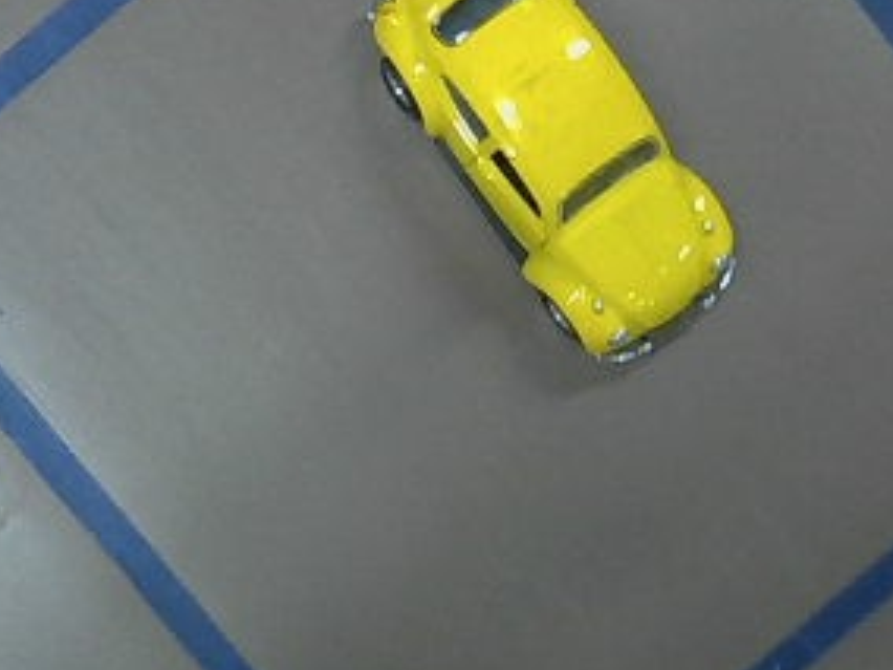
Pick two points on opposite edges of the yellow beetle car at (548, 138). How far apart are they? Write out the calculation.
Real size ≈ 4.5 cm
Endpoints: (475, 191), (631, 79)
Apparent size = √((631 - 475)² + (191 - 79)²) = 192 px
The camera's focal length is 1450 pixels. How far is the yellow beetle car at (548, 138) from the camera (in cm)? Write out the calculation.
Depth = focal length × real size / apparent size = 1450 × 4.5 / 192 = 34.0 cm
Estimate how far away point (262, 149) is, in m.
0.371
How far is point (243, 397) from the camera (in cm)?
37.4
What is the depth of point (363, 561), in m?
0.378
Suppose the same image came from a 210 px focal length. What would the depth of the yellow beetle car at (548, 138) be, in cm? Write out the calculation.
Depth = focal length × real size / apparent size = 210 × 4.5 / 192 = 4.9 cm
